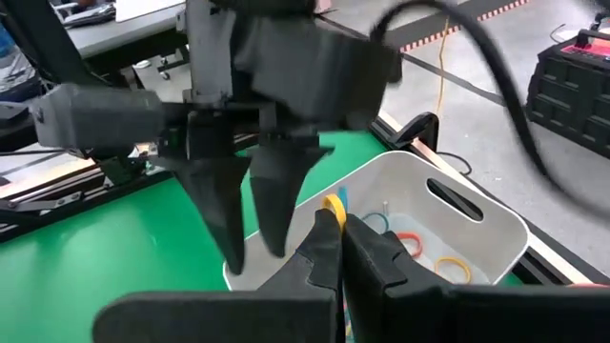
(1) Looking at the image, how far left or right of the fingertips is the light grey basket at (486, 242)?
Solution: Right: 13.8 cm
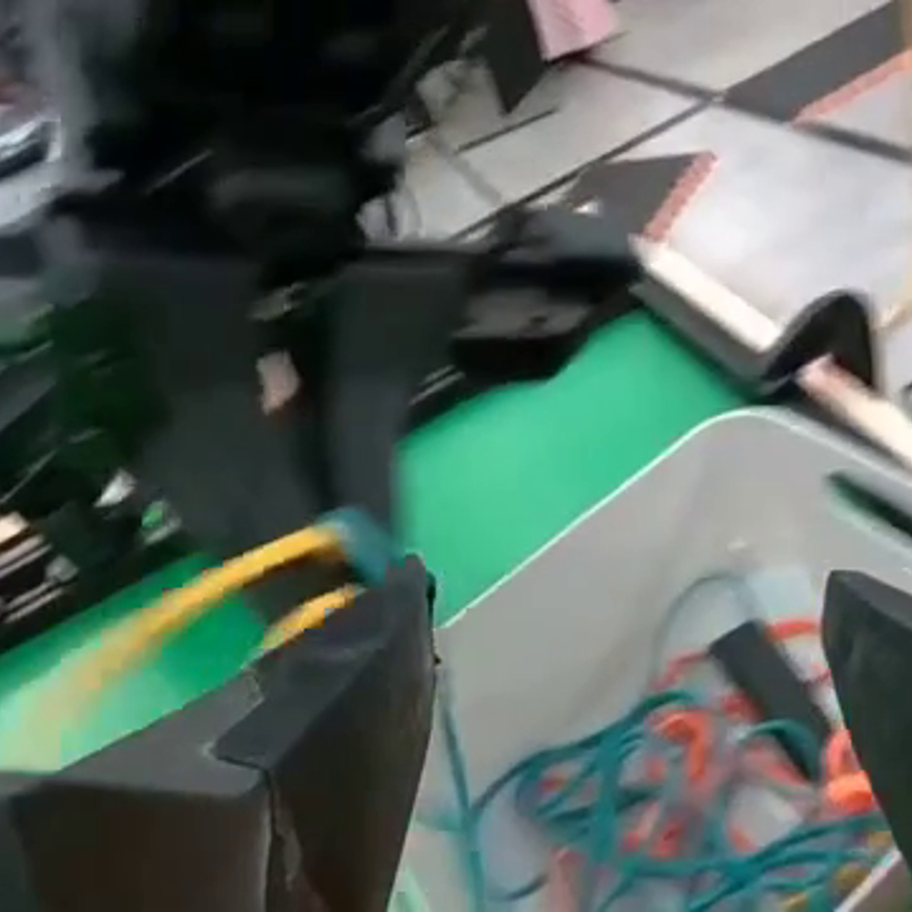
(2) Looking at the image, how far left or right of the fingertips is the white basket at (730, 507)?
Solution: Right: 5.8 cm
